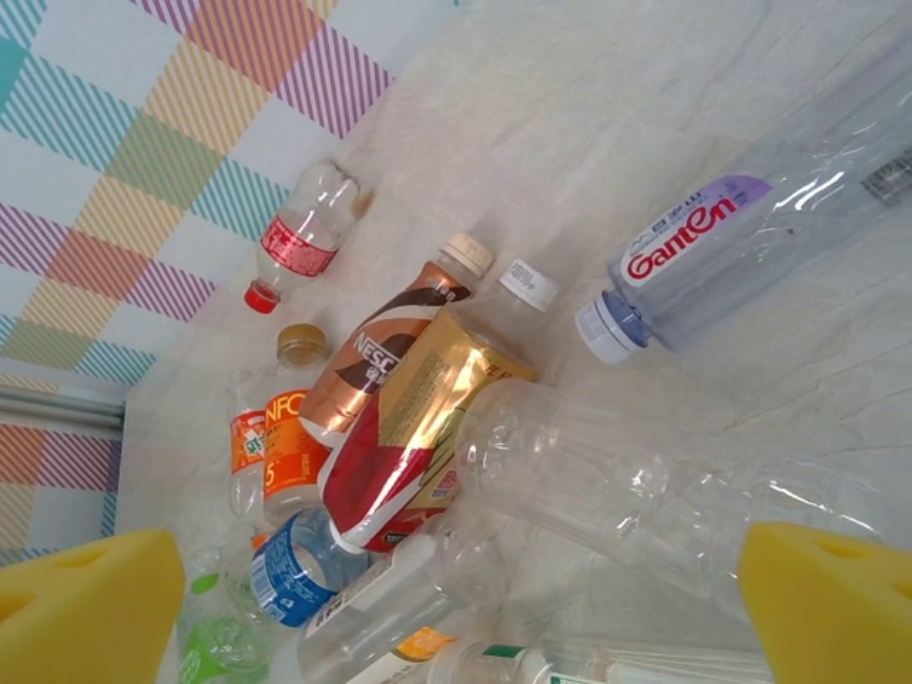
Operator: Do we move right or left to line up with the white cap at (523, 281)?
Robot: Right
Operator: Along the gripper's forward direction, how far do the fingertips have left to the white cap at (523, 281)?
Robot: Around 21.1 centimeters
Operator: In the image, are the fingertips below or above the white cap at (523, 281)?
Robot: Below
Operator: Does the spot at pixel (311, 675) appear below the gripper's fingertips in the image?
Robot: Yes
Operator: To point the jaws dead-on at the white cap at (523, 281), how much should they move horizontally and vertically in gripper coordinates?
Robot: Right 3.6 centimeters and down 2.8 centimeters
